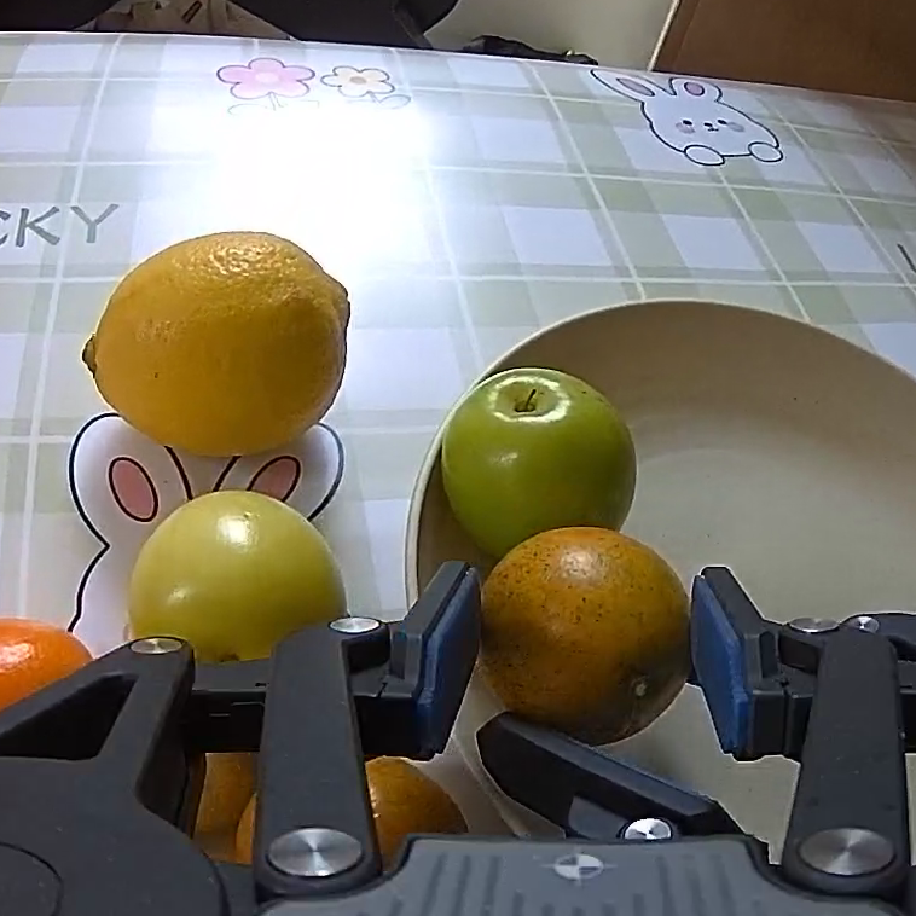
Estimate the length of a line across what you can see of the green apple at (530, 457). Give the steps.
Physical size ≈ 4.4 cm
Opposite edges: (441, 482), (628, 430)
Size in the image = sqrt((628 - 441)^2 + (482 - 430)^2) = 194 px
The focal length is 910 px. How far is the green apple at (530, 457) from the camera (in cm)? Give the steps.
Distance = focal length * physical size / size in the image = 910 * 4.4 / 194 = 20.6 cm
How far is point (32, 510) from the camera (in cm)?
19.1
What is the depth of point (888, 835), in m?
0.061
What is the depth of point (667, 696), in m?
0.147
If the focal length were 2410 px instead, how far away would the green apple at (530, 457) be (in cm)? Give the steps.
Distance = focal length * physical size / size in the image = 2410 * 4.4 / 194 = 54.7 cm
